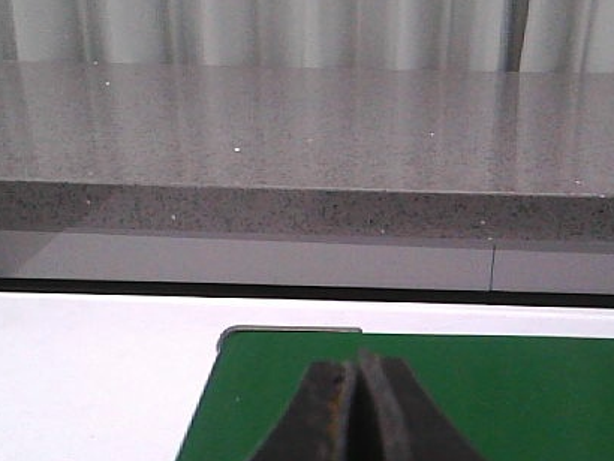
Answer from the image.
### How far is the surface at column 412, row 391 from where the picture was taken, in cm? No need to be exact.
approx. 10 centimeters

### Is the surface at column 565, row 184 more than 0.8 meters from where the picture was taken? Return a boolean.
false

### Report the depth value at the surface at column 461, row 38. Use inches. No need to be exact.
approx. 45 inches

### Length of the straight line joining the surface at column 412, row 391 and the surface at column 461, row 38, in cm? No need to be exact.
approx. 110 centimeters

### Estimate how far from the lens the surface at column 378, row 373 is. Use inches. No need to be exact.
approx. 4 inches

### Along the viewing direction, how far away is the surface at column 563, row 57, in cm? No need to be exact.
approx. 113 centimeters

